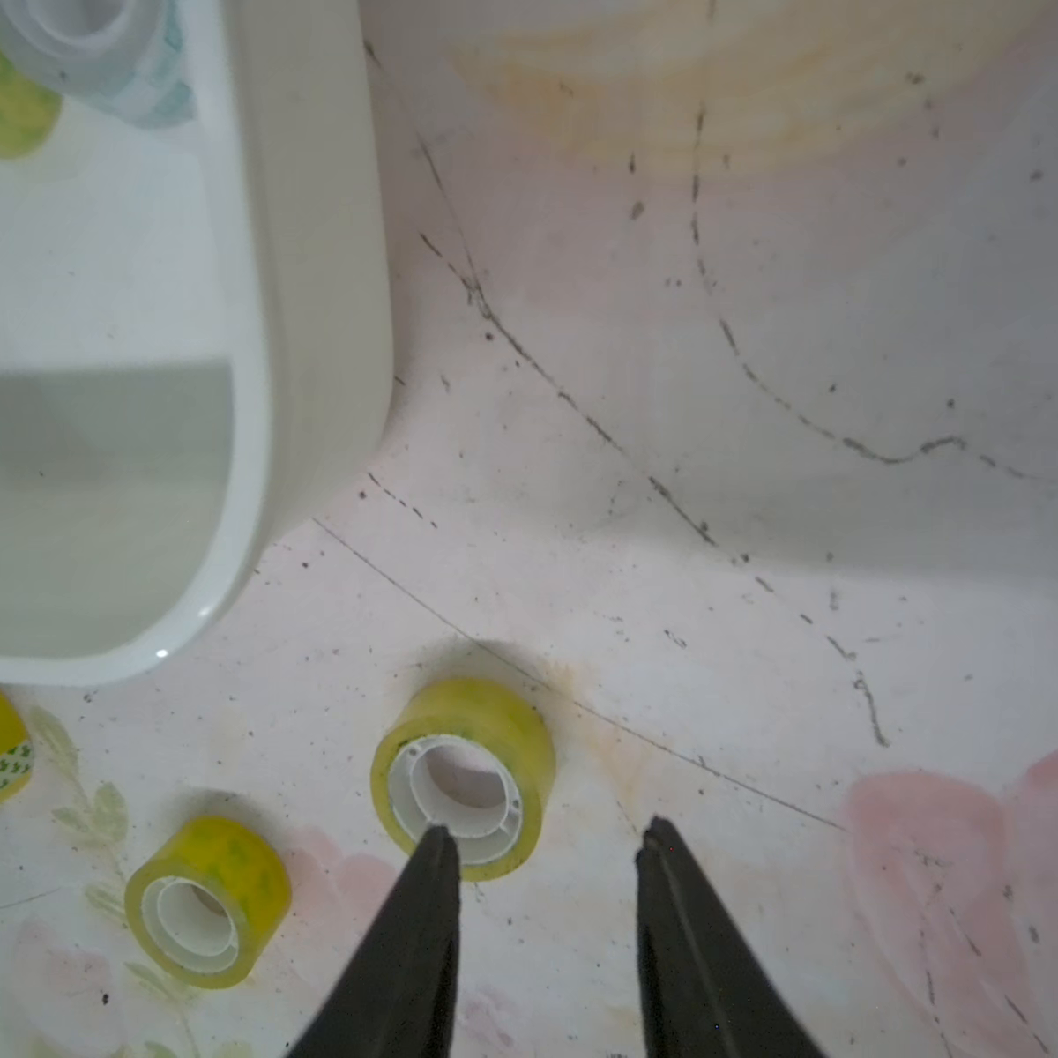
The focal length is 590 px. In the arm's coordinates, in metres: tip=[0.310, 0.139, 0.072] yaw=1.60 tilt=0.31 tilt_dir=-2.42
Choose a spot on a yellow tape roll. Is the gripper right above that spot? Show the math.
Yellow tape roll: pixel (476, 740)
Where the gripper would land: (592, 676)
Error right in the image ≈ -0.026 m
Error up in the image ≈ -0.010 m
Image right, in the arm's axes = (cos(yaw), sin(yaw)) = (cos(1.60), sin(1.60)) = (-0.029, 1.000)
Image up, in the arm's axes = (-sin(yaw), cos(yaw)) = (-1.000, -0.029)
Move = error right × image right + error up × image up = -0.026 × (-0.029, 1.000) + (-0.010) × (-1.000, -0.029) = (0.011, -0.026) m
Goal = tip + move = (0.310, 0.139) + (0.011, -0.026) = (0.321, 0.113) m
Length of the move = √(0.011² + (-0.026)²) = 0.028 m
Lined up (within 0.02 m)? 0.028 ≥ 0.02, so no
